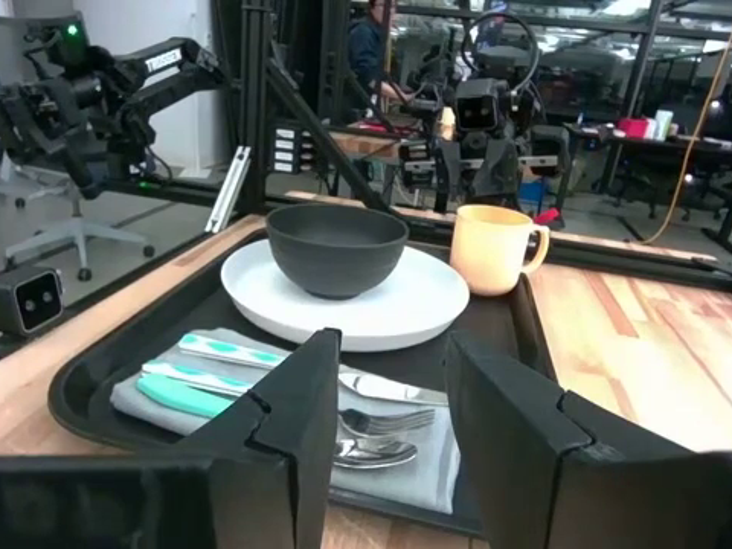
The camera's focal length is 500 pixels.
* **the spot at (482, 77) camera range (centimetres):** 60
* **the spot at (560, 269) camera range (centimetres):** 71
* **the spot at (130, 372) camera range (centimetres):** 38
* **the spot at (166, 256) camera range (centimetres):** 61
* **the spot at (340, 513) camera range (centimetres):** 29
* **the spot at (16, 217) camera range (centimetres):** 290
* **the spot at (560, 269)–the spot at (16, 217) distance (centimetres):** 325
